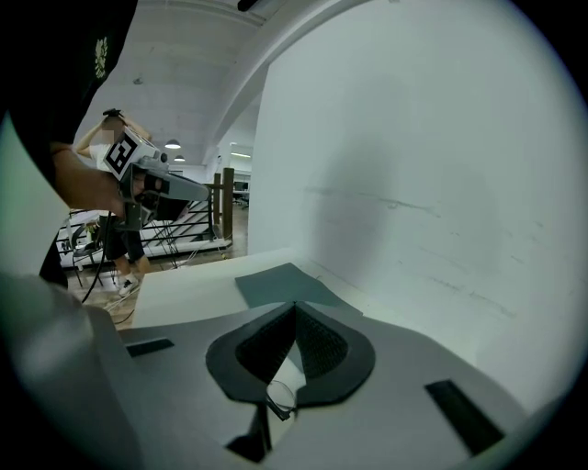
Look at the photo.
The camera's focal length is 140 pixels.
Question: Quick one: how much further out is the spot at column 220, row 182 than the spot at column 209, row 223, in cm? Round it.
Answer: The additional distance from the camera to the spot at column 220, row 182, beyond the spot at column 209, row 223, is 110 centimeters.

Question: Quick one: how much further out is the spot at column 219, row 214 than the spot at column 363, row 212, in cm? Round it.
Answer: The additional distance from the camera to the spot at column 219, row 214, beyond the spot at column 363, row 212, is 265 centimeters.

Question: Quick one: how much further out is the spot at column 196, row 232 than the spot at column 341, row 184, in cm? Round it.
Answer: The additional distance from the camera to the spot at column 196, row 232, beyond the spot at column 341, row 184, is 188 centimeters.

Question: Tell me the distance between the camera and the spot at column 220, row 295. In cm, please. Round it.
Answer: The spot at column 220, row 295 has a depth from the camera of 33 centimeters.

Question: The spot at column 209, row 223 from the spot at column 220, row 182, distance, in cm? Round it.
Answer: The Euclidean distance from the spot at column 209, row 223 to the spot at column 220, row 182 measures 165 centimeters.

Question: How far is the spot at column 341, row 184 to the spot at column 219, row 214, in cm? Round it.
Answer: From the spot at column 341, row 184 to the spot at column 219, row 214 it is 329 centimeters.

